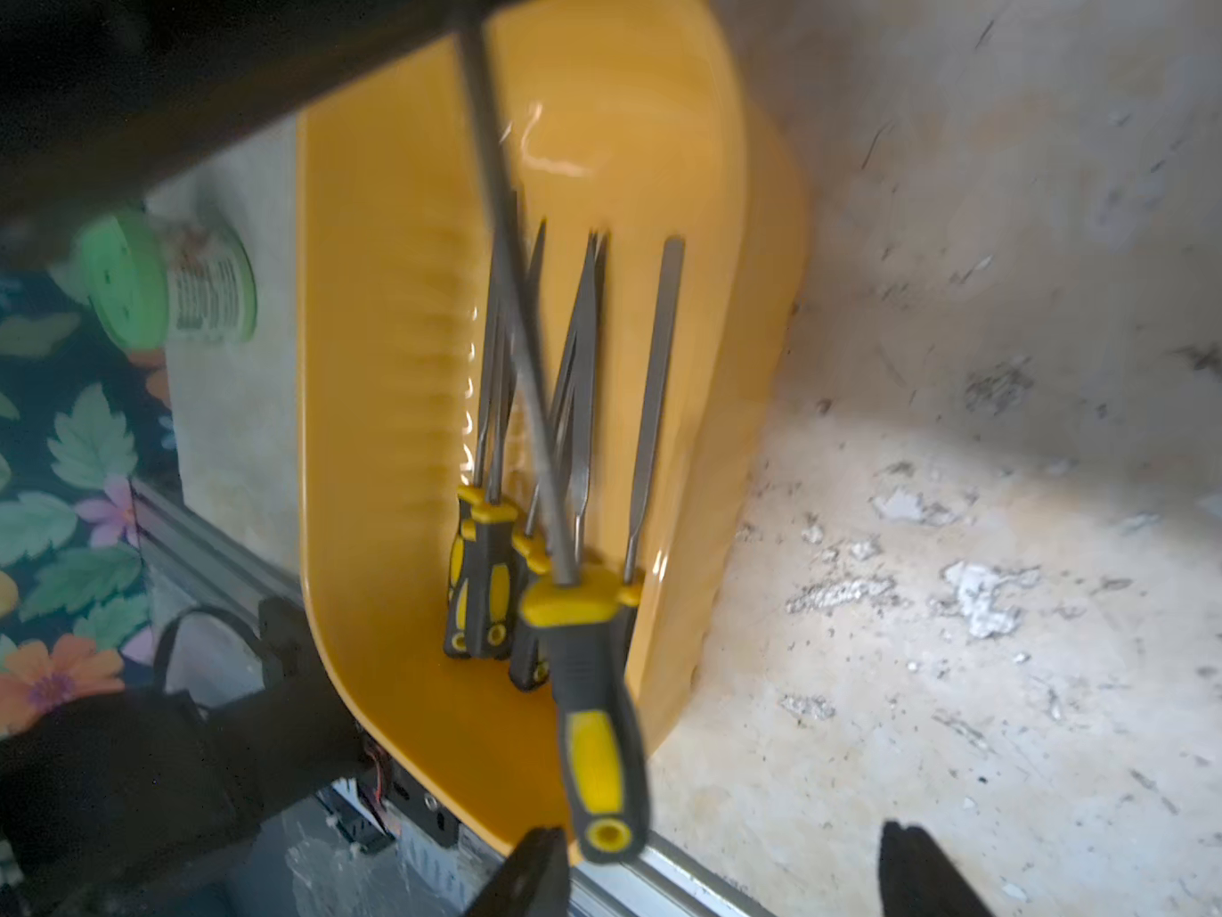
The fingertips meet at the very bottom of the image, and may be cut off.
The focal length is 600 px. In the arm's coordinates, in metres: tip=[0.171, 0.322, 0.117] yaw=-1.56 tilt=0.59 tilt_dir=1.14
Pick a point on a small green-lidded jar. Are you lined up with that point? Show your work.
Small green-lidded jar: at (167, 274)
Going straight down, the gripper lands at: (899, 627)
Gap right in the picture ~ -0.348 m
Gap up in the picture ~ 0.115 m
Picture right, in the arm's axes = (cos(yaw), sin(yaw)) = (cos(-1.56), sin(-1.56)) = (0.011, -1.000)
Picture up, in the arm's axes = (-sin(yaw), cos(yaw)) = (1.000, 0.011)
Move = gap right * picture right + gap up * picture up = -0.348 * (0.011, -1.000) + 0.115 * (1.000, 0.011) = (0.111, 0.349) m
Goal = tip + move = (0.171, 0.322) + (0.111, 0.349) = (0.282, 0.671) m
Length of the move = sqrt(0.111**2 + 0.349**2) = 0.366 m
Lined up (within 0.02 m)? 0.366 >= 0.02, so no
